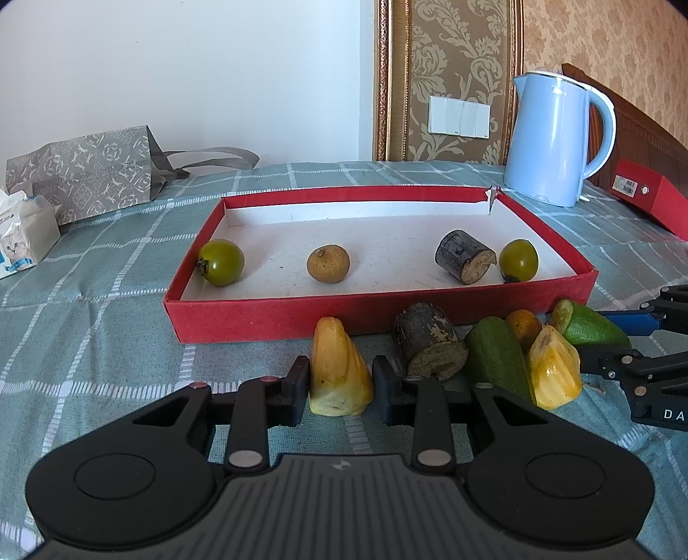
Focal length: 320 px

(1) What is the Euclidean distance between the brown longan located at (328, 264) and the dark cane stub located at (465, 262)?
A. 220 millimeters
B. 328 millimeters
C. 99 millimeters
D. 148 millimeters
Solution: C. 99 millimeters
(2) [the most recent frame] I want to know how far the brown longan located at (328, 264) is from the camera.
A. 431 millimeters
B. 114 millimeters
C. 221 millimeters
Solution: C. 221 millimeters
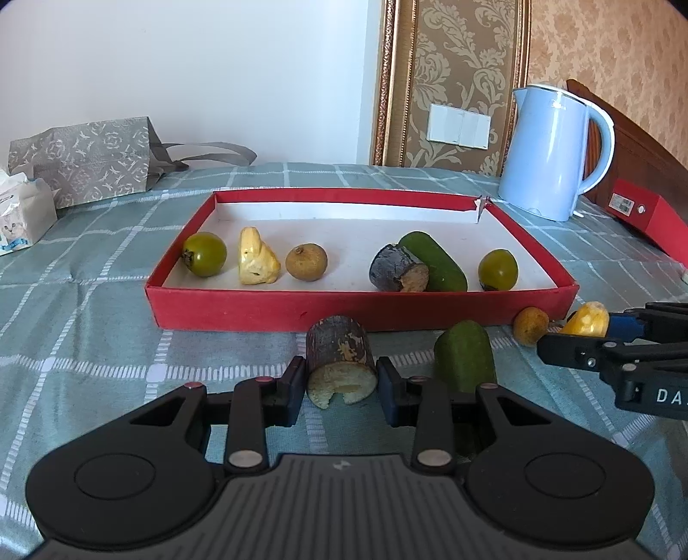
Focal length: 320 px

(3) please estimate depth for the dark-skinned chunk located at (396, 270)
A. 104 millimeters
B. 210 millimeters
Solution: B. 210 millimeters
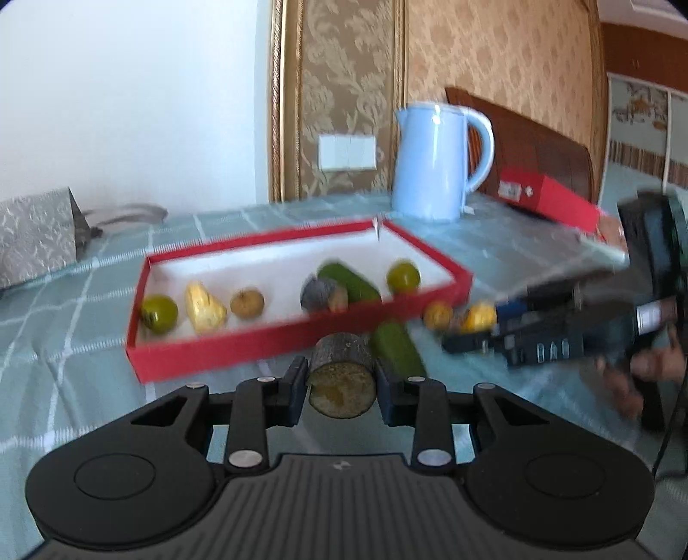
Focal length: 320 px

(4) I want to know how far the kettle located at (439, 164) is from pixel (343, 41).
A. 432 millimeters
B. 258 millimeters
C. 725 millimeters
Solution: A. 432 millimeters
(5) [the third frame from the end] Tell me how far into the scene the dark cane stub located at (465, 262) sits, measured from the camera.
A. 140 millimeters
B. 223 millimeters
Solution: B. 223 millimeters
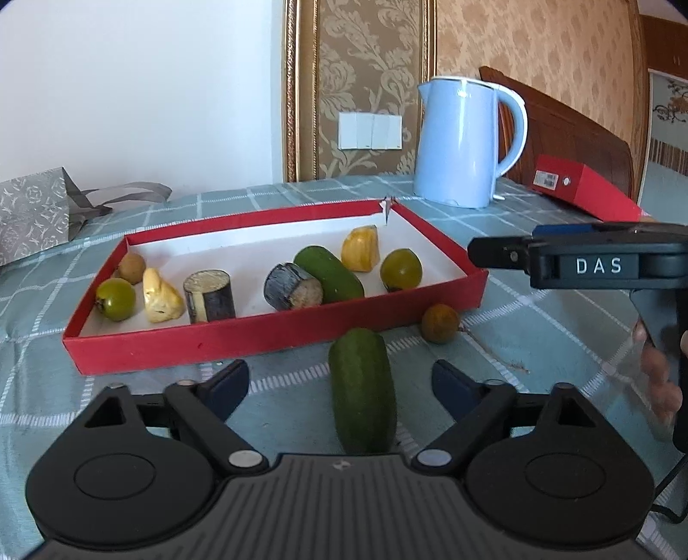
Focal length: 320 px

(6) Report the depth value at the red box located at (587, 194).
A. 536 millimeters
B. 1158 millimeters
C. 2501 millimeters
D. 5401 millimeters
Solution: A. 536 millimeters
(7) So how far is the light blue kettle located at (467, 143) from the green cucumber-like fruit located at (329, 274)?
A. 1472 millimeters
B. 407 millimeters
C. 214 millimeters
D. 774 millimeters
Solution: B. 407 millimeters
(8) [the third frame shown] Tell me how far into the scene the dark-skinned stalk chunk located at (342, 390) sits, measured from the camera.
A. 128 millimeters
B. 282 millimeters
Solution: A. 128 millimeters
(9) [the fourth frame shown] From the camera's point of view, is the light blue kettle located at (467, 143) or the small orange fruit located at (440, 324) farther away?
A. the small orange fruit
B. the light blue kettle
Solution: B. the light blue kettle
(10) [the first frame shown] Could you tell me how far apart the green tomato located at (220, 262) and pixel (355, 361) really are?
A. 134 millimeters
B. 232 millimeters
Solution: A. 134 millimeters
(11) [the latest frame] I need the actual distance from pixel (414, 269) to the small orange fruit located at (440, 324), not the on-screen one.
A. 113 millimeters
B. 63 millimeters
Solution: B. 63 millimeters
